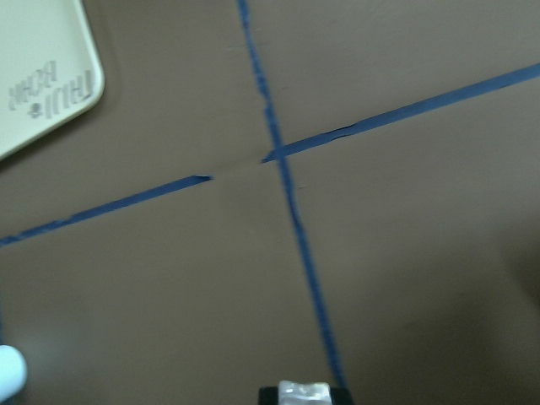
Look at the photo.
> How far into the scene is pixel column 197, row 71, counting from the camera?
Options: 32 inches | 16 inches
16 inches
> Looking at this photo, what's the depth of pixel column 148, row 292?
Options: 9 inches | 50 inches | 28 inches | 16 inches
16 inches
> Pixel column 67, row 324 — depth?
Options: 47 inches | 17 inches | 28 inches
17 inches
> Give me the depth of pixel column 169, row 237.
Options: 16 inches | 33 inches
16 inches
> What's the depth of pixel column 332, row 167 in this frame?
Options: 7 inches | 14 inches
14 inches
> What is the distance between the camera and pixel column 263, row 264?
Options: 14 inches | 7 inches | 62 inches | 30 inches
14 inches
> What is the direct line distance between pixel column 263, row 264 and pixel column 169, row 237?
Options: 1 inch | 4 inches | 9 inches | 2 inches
4 inches
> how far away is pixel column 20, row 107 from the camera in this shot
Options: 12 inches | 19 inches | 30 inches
19 inches
